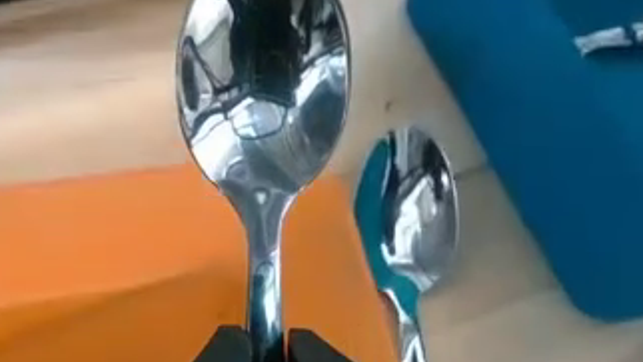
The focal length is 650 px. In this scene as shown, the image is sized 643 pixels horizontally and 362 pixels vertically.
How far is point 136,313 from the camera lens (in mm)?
210

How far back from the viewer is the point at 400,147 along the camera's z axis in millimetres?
244

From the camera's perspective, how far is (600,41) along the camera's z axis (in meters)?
0.325

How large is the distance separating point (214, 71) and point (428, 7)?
7.97 inches

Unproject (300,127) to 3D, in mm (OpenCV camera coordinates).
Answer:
(-4, -8, 105)

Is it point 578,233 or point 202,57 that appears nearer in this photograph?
point 202,57

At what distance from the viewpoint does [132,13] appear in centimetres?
26.7

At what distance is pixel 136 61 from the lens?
257 mm

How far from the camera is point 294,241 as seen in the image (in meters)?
0.193

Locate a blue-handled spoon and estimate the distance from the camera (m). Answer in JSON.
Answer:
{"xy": [260, 57], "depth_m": 0.104}

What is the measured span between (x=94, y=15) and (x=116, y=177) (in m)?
0.126

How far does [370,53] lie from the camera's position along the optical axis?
0.293 meters

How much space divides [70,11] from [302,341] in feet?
0.693

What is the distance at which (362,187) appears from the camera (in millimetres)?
242

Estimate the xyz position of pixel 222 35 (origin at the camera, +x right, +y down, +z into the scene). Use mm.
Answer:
(-16, -23, 104)

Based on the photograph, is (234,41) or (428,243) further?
(428,243)

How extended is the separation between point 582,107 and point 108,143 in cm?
16.3

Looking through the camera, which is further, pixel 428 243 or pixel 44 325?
pixel 428 243
